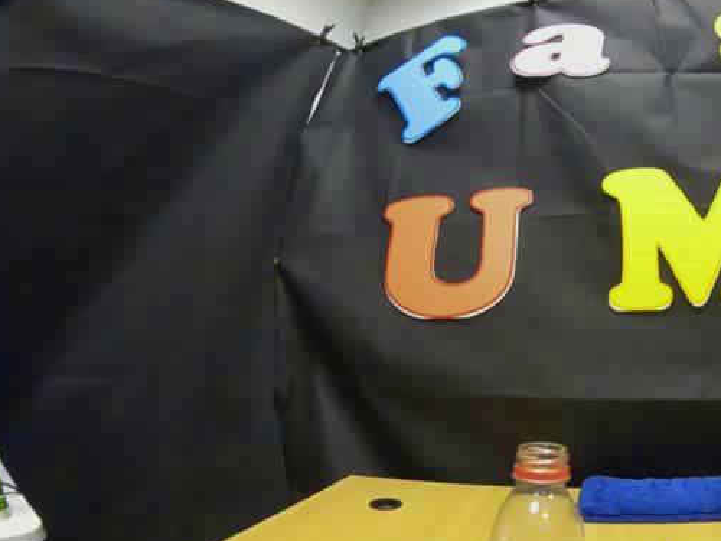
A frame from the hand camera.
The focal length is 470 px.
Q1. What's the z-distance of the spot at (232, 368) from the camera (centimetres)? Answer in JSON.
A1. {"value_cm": 85.3}

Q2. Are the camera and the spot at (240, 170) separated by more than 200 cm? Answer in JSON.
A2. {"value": false}

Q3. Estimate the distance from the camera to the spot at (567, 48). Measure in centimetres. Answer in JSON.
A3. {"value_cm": 85.5}

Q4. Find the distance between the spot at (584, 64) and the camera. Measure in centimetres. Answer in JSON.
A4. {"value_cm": 81.9}

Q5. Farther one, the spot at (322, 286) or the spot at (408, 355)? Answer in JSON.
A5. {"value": "spot at (322, 286)"}

